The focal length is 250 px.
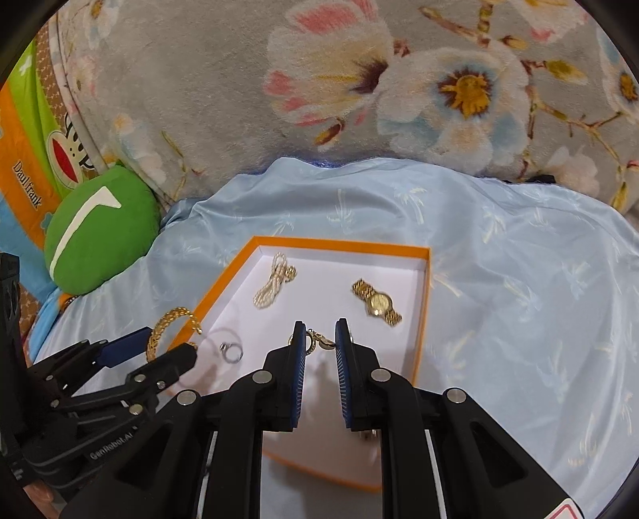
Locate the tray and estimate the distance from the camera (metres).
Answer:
[423, 319], 0.169 metres

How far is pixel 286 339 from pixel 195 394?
0.15m

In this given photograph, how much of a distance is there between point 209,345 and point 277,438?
0.391ft

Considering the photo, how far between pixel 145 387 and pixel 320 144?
13.64 inches

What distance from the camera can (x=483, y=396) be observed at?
134 mm

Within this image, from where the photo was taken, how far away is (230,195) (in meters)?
0.36

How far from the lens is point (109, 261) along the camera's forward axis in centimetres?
37.5

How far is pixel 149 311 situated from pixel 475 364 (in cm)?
37.2

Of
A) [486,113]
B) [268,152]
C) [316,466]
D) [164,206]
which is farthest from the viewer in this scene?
[164,206]

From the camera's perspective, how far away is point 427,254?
0.22m

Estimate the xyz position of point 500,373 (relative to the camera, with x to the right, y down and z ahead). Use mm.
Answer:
(138, 81, 141)

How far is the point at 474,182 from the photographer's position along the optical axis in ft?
0.82

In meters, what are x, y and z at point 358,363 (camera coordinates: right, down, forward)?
(0.013, 0.034, 0.084)

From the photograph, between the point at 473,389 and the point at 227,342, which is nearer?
the point at 473,389

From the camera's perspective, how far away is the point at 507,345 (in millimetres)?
152

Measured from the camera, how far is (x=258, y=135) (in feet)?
1.09

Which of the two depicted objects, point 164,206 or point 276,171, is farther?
point 164,206

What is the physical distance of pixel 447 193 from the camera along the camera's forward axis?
0.25 m
